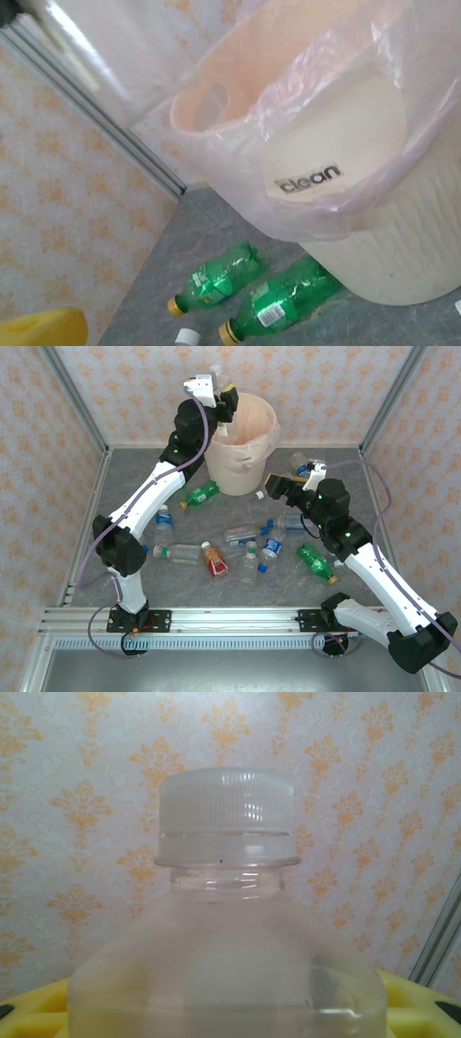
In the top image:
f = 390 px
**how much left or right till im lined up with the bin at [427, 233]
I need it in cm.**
Should be 12.9 centimetres right.

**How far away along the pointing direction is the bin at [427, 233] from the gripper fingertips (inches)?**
Around 8.7 inches to go.

